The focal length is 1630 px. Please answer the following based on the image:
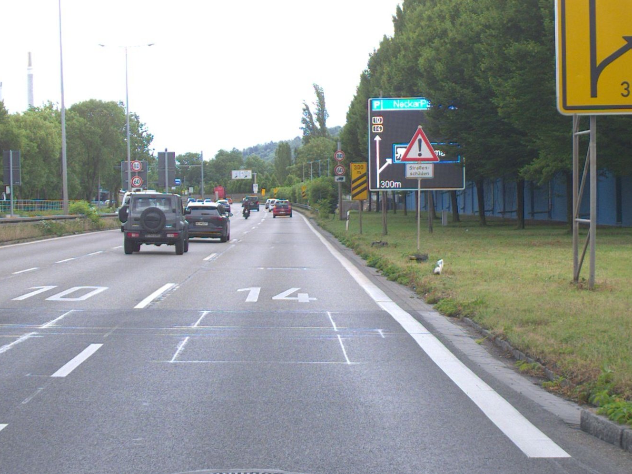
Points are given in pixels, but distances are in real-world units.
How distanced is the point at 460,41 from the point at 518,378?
4401 cm

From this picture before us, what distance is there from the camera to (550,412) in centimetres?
1165

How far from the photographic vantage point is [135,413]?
1145 cm

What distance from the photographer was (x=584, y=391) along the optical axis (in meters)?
13.0

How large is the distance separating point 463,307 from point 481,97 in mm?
33749

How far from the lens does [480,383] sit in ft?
44.4

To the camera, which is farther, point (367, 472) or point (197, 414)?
point (197, 414)

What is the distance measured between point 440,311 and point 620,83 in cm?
397

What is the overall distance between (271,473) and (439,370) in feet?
18.8

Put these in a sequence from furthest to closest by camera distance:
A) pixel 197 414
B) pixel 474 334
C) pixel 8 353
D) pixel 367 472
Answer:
pixel 474 334, pixel 8 353, pixel 197 414, pixel 367 472

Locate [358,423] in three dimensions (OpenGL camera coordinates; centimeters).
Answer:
(28, -125, -1101)

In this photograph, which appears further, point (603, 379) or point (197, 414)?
point (603, 379)

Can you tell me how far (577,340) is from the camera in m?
15.7

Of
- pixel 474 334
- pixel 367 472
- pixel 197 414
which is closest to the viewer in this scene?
pixel 367 472

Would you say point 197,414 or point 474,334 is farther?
point 474,334

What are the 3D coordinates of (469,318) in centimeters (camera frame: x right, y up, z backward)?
(198, -104, -2102)

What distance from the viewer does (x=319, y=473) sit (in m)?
8.89

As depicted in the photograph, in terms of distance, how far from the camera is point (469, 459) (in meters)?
9.52

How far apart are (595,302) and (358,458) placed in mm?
11206

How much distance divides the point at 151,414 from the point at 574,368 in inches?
165

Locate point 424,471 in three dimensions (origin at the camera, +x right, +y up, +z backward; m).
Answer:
(0.60, -1.29, -9.04)

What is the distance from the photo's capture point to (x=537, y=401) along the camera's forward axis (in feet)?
40.2

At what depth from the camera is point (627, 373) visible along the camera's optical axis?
12841mm
